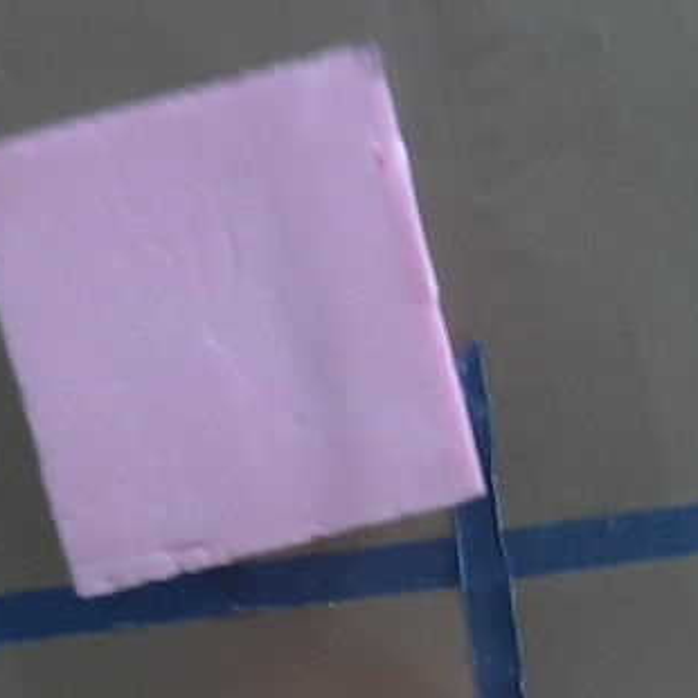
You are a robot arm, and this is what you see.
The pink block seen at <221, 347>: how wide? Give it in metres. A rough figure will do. 0.06 m.
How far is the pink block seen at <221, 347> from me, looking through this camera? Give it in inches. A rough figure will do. 6 in.
